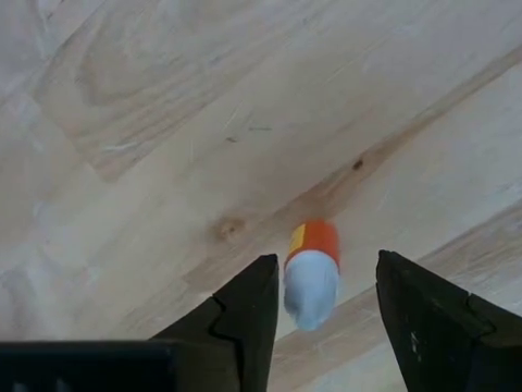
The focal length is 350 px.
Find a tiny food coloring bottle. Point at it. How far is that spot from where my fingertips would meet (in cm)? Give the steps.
Where the fingertips would meet: pixel (325, 261), depth ~ 11.0 cm
Tiny food coloring bottle: pixel (313, 245), depth ~ 11.0 cm
Forward = object depth - fingertip depth = 11.0 - 11.0 = 0.0 cm
Right of the fingertips ~ -0.3 cm
Down from the fingertips ~ -0.5 cm
Distance = sqrt(forward**2 + right**2 + down**2) = sqrt(0.0**2 + (-0.3)**2 + (-0.5)**2) = 0.6 cm
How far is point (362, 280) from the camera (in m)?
0.137
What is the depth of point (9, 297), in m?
0.153
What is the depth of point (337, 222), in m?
0.131
